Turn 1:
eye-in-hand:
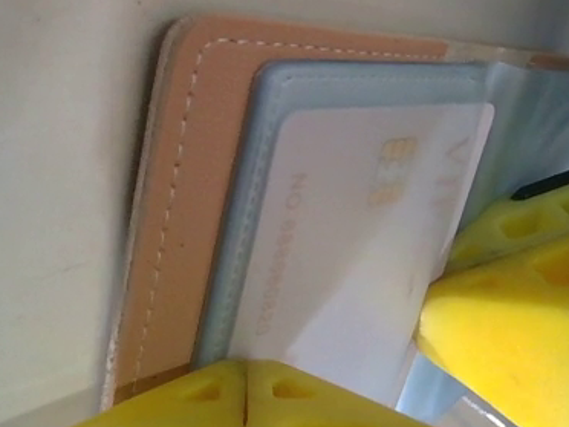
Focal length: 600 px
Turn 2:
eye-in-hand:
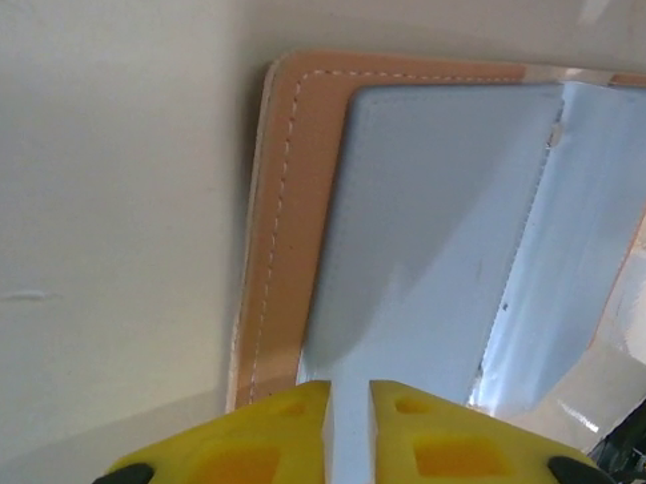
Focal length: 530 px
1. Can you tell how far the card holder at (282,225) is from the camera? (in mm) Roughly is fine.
about 78 millimeters
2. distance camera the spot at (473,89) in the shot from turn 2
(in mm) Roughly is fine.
about 83 millimeters
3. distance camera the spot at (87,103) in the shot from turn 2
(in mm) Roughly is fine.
about 60 millimeters
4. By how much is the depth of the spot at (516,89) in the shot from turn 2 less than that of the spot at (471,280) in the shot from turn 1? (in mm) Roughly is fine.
31 millimeters
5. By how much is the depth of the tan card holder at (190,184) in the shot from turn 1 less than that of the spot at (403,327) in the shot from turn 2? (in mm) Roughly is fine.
30 millimeters
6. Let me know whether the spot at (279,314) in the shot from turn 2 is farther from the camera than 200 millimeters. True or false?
false
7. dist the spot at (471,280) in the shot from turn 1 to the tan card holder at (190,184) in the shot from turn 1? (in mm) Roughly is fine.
about 71 millimeters
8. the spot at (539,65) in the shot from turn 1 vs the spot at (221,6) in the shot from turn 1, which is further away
the spot at (539,65) in the shot from turn 1
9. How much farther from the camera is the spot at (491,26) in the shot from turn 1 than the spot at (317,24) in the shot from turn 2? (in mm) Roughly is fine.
50 millimeters
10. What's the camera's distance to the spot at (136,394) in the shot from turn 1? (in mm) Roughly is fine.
about 84 millimeters
